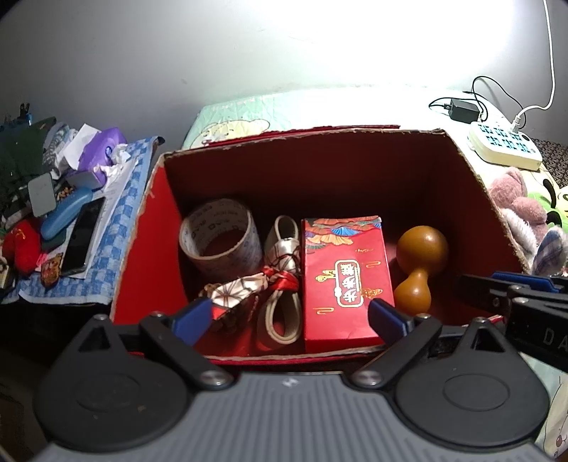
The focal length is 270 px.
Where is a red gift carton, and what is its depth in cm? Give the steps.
Position in the image: (346, 267)
Edges: (303, 286), (390, 282)
Size in pixels = sqrt((390 - 303)**2 + (286 - 282)**2) = 87 px
Actual size ~ 8.0 cm
Depth = focal length * actual size / size in pixels = 270 * 8.0 / 87 = 24.8 cm
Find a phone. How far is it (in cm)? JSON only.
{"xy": [77, 252], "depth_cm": 35.4}
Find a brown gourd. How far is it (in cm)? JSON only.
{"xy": [422, 252], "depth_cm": 23.8}
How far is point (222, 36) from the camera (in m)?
0.439
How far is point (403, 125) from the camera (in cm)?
45.0
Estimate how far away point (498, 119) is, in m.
0.458
